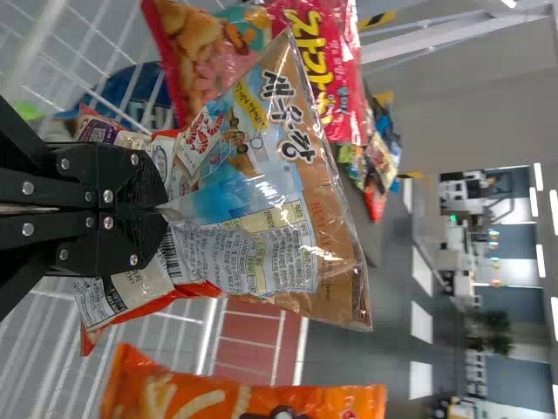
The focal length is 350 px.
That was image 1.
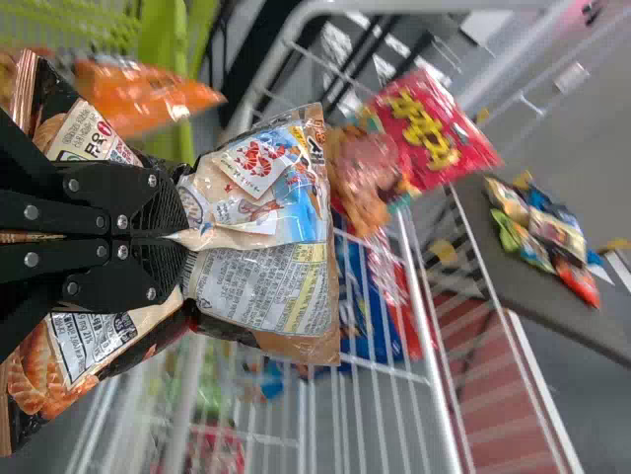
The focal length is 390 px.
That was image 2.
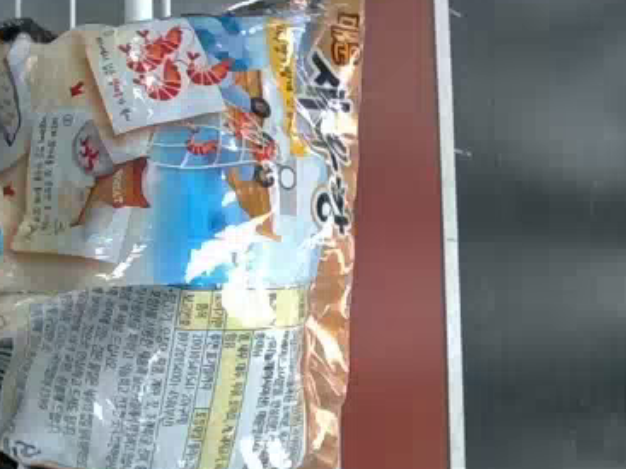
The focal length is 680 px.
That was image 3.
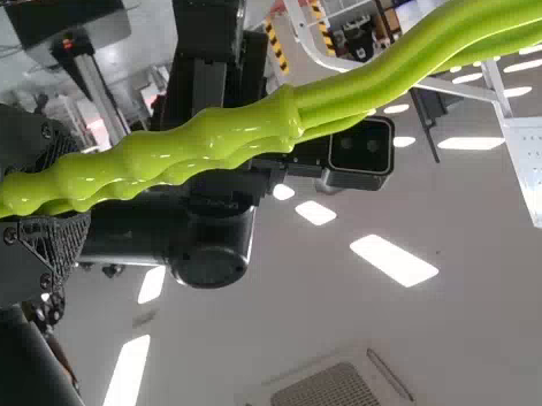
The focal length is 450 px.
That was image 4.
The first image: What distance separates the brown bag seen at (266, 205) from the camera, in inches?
5.2 inches
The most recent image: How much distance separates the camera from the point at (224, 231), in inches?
15.0 inches
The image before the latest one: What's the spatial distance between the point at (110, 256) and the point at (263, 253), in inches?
1.1 inches
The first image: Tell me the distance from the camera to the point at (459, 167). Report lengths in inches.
79.6 inches
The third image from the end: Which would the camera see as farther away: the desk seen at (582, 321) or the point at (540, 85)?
The point at (540, 85)
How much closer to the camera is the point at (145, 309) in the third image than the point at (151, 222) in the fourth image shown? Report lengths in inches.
10.8 inches
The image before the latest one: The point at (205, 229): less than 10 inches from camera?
Yes
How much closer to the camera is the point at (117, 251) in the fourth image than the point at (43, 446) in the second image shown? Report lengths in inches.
20.0 inches
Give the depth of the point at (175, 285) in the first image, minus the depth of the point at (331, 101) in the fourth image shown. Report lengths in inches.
1.2 inches
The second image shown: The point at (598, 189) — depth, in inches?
69.3 inches
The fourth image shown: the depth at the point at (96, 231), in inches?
15.7 inches
